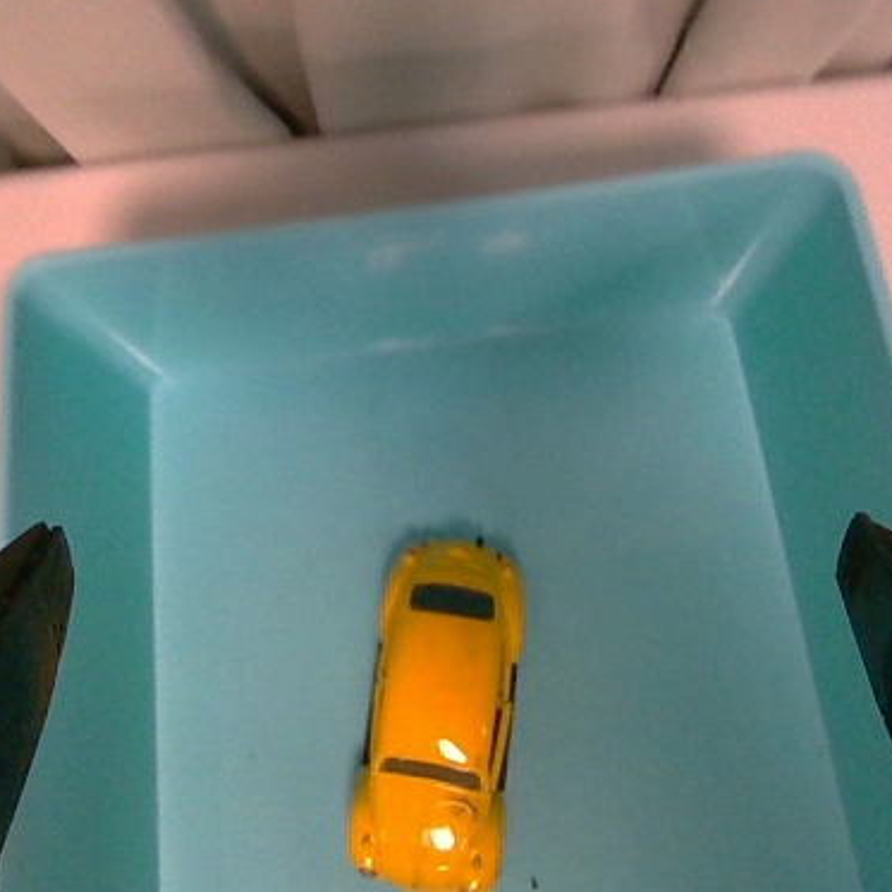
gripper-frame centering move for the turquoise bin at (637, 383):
9.7 cm right and 12.5 cm down.
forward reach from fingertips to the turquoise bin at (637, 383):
22.0 cm.
